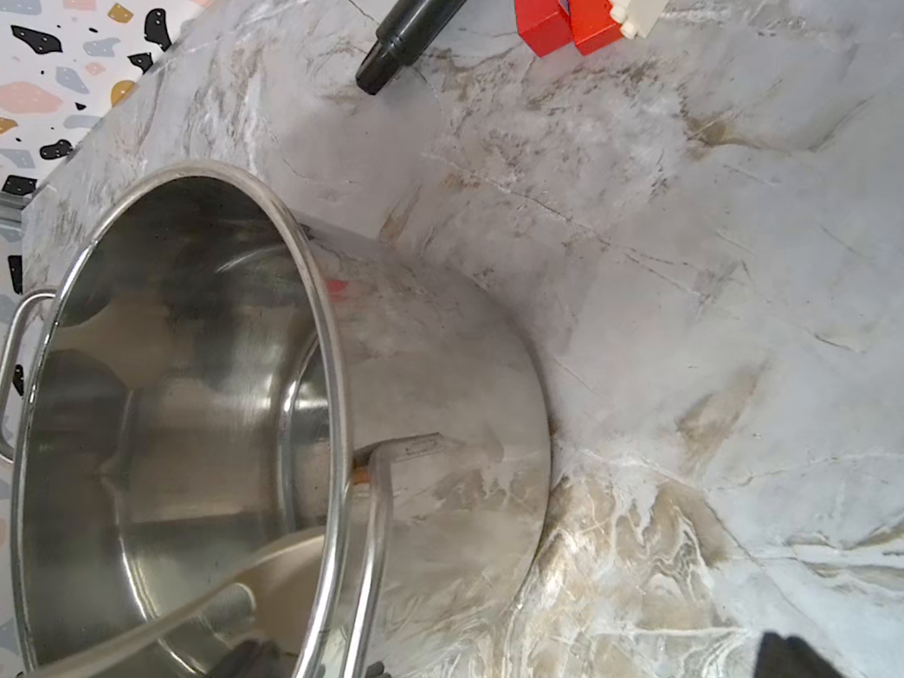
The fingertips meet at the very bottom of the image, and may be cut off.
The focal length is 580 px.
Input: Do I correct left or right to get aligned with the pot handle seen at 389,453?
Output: left
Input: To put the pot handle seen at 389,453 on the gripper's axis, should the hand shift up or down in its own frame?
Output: down
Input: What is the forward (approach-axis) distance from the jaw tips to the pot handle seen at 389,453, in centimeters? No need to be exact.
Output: 11
